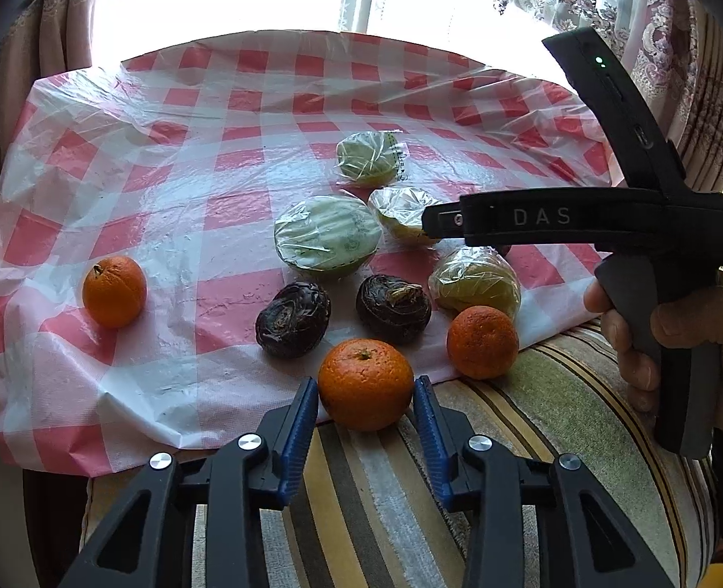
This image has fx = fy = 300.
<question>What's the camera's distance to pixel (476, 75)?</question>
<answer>About 53.2 centimetres.</answer>
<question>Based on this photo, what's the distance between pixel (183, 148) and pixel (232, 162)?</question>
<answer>About 11.0 centimetres.</answer>
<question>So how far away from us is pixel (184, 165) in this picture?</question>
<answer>About 28.9 centimetres.</answer>
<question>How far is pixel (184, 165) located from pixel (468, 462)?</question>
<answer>About 37.8 centimetres.</answer>
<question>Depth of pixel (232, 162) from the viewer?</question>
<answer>About 29.6 centimetres.</answer>
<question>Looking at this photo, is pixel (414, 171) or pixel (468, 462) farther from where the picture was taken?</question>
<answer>Pixel (414, 171).</answer>
